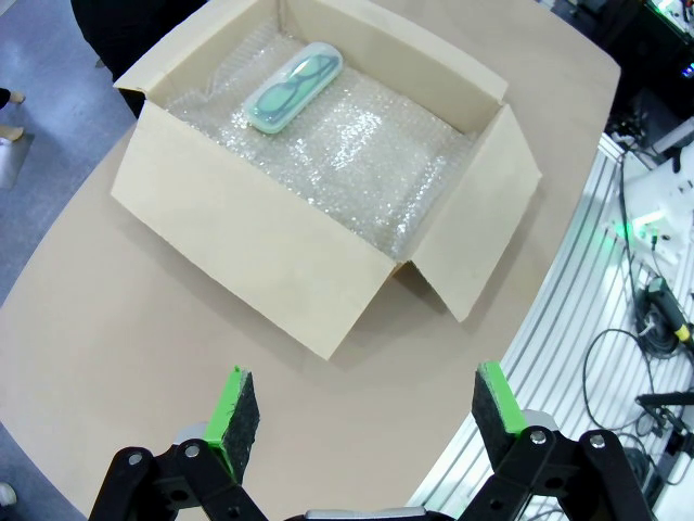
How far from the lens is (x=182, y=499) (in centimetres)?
9.5

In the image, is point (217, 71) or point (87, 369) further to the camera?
point (217, 71)

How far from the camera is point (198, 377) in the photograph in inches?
16.64

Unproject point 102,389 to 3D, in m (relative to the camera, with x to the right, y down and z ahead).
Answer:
(-0.301, 0.151, 0.404)

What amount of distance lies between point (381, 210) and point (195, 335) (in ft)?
0.89

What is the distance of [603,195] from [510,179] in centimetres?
45.2

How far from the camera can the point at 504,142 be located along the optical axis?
1.401 ft

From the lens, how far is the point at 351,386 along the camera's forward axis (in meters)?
0.44

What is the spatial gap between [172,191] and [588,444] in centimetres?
43.2

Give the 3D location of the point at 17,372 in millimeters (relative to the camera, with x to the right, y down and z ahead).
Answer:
(-451, 146, 389)

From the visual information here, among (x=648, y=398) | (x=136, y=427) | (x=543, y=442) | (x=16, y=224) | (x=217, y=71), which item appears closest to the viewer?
(x=543, y=442)

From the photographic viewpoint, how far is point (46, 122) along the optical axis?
138.7 centimetres

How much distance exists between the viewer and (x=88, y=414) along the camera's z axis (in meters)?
0.39

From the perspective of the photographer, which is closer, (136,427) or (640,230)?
(136,427)

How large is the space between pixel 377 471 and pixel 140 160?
0.46m

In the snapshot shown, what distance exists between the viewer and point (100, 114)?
1.41 m

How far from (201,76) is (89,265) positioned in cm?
28.8

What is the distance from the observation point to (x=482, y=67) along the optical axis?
452 millimetres

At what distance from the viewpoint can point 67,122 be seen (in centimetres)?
139.5

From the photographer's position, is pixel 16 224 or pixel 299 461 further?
pixel 16 224

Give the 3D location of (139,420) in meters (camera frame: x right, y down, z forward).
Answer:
(-0.248, 0.185, 0.402)

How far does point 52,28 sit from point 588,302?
9.077 feet

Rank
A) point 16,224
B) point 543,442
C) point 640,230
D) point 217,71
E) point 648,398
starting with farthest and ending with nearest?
1. point 16,224
2. point 640,230
3. point 648,398
4. point 217,71
5. point 543,442
